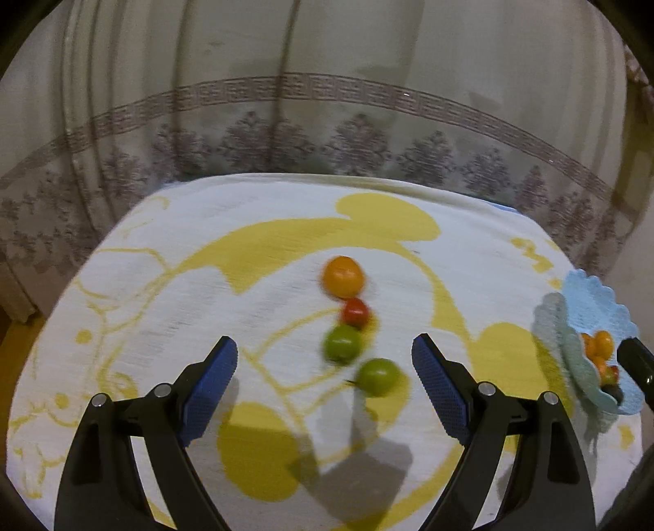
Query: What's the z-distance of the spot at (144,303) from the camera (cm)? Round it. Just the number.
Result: 20
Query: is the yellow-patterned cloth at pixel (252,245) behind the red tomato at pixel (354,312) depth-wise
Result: Yes
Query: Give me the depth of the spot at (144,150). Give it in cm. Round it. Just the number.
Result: 33
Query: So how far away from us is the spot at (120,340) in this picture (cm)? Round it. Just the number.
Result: 16
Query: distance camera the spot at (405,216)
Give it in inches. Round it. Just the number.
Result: 14
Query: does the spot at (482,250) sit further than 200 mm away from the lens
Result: Yes
